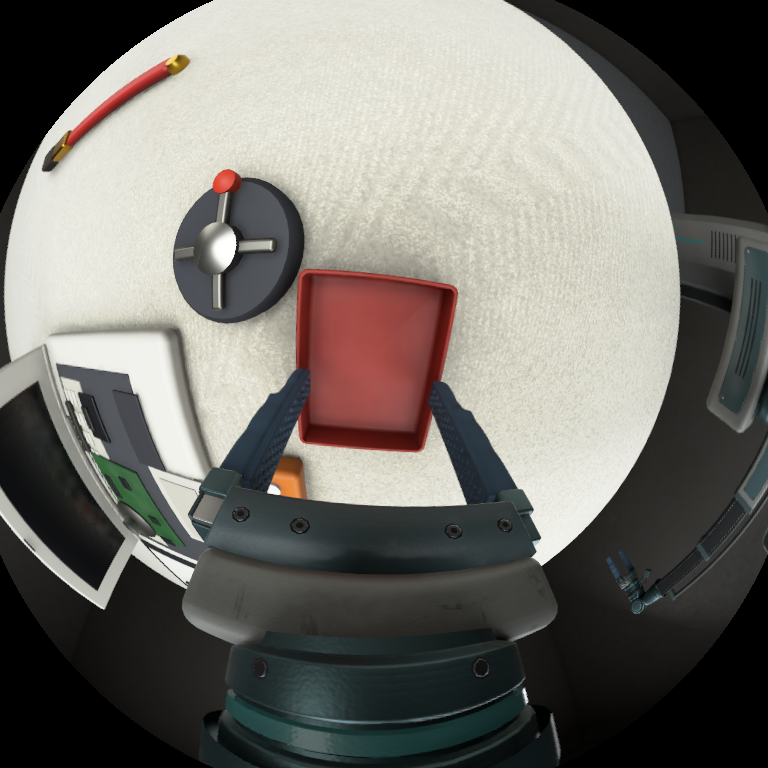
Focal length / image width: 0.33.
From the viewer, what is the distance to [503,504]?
0.062 m

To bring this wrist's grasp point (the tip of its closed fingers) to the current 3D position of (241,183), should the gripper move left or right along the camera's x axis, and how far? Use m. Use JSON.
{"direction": "left", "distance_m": 0.086}

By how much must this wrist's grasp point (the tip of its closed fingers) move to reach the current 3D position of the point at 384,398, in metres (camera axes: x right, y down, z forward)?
(0.009, 0.010, 0.036)

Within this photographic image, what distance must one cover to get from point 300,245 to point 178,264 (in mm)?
99

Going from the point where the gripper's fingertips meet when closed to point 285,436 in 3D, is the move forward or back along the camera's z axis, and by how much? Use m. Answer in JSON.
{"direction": "back", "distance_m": 0.058}

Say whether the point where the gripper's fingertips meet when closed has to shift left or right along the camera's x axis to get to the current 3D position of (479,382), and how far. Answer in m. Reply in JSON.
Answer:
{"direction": "right", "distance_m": 0.090}

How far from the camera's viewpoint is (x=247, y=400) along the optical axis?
203mm

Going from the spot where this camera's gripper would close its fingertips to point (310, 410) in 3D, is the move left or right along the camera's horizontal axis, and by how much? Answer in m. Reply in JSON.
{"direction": "left", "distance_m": 0.053}

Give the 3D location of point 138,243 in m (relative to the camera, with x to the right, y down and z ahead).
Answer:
(-0.230, -0.132, 0.129)

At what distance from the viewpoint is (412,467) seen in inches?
9.53

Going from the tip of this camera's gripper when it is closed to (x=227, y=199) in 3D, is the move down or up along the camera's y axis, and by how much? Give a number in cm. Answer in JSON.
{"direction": "up", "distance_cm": 12.1}

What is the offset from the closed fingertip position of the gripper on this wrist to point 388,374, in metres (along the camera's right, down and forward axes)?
(0.012, -0.009, 0.028)

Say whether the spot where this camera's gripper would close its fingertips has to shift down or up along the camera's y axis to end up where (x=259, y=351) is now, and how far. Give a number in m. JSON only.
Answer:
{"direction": "up", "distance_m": 0.028}

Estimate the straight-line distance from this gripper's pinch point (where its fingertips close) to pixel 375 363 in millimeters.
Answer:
29

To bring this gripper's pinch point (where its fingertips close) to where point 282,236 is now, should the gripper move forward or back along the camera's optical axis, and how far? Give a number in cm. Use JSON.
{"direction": "back", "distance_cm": 3.6}

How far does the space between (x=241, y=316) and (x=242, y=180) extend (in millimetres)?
99

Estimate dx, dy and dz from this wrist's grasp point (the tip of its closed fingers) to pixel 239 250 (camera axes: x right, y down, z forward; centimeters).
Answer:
(-8.3, -8.6, -4.1)

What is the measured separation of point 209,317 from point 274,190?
10.1 centimetres

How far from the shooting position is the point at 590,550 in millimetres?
1398

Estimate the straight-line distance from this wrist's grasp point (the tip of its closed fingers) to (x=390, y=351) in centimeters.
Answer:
3.5
